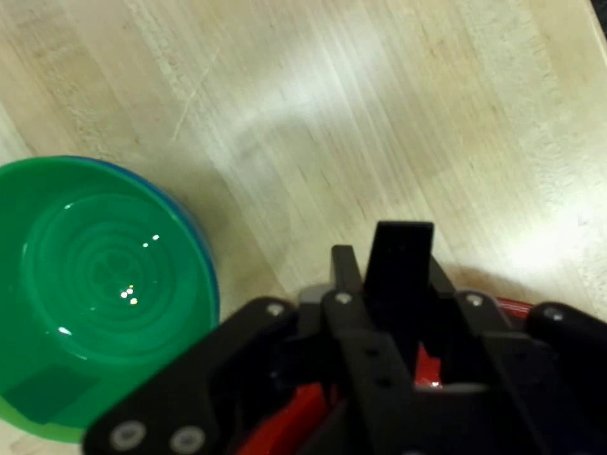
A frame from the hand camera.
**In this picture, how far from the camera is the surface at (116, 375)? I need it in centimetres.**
roughly 22.7 centimetres

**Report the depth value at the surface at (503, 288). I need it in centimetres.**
roughly 23.2 centimetres

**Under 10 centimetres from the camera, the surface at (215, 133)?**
no

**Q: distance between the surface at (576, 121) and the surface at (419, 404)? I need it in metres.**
roughly 0.189 metres

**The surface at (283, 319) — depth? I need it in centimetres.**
roughly 11.4 centimetres

